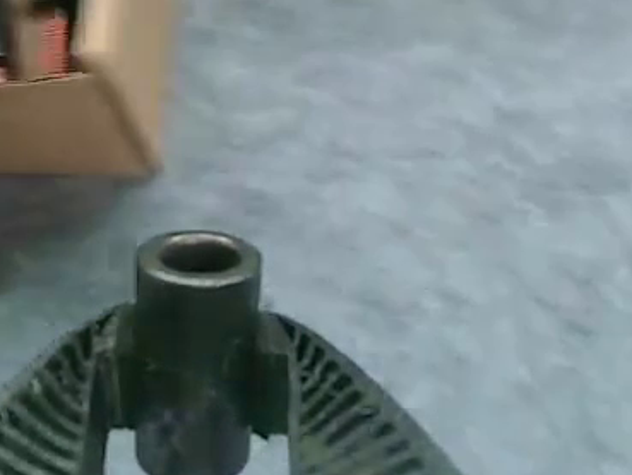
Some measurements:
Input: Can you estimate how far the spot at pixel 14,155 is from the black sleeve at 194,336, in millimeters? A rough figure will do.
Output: Approximately 134 mm
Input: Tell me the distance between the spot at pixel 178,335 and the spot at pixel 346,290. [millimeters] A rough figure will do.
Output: Approximately 111 mm
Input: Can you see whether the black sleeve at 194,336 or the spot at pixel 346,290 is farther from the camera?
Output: The spot at pixel 346,290
